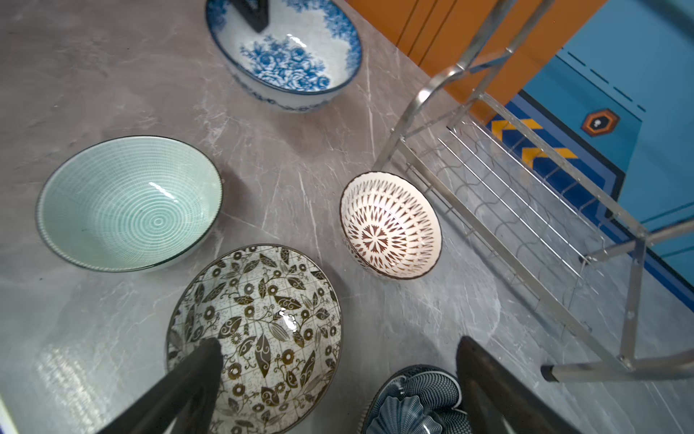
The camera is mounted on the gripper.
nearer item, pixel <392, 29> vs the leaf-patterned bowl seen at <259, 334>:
The leaf-patterned bowl seen at <259, 334>.
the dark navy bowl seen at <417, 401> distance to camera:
0.212 metres.
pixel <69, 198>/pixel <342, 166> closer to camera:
Pixel <69, 198>.
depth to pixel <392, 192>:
0.296 metres.
